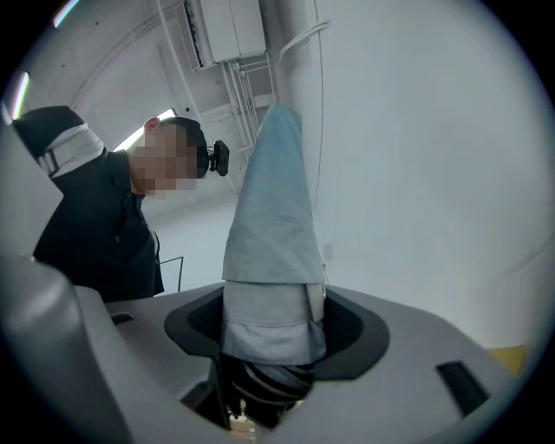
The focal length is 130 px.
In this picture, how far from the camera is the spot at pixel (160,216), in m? Around 2.20 m
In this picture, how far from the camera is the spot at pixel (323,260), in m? Around 1.33 m
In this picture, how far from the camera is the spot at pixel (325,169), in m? Around 1.03 m
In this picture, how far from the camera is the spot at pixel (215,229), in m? Around 1.86 m
